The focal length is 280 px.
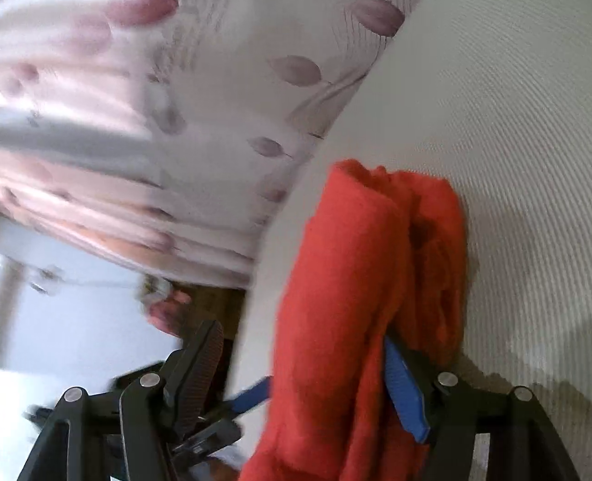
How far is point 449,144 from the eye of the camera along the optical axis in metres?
0.182

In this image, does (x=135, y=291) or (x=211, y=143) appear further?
(x=135, y=291)

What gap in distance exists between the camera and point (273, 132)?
548 millimetres

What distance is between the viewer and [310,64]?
37.0 cm

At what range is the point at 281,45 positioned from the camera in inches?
13.43

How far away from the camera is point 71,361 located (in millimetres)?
1272

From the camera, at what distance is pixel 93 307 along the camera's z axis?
4.800 ft

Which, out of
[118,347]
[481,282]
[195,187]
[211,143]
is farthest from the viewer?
[118,347]

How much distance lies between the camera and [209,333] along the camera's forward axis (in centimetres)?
9.6

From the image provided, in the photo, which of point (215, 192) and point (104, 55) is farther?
point (215, 192)

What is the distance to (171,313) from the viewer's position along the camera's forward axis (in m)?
1.321

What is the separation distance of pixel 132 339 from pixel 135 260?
0.643 meters

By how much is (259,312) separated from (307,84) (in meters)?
0.491

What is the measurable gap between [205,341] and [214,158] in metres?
0.598

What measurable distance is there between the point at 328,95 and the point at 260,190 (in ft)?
1.127

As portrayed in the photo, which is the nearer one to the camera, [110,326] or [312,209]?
[312,209]

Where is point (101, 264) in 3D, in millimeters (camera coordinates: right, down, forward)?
(-1314, 154, 1583)

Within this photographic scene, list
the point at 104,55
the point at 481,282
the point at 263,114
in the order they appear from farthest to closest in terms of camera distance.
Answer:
the point at 263,114 → the point at 104,55 → the point at 481,282

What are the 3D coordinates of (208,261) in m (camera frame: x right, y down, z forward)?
(-0.350, 0.082, 1.091)

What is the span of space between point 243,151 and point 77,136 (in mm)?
463

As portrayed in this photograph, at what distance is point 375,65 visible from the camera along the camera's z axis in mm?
361

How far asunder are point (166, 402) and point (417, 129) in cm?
26.7

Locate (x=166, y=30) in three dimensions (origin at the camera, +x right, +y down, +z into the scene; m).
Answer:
(-0.191, -0.313, 0.299)
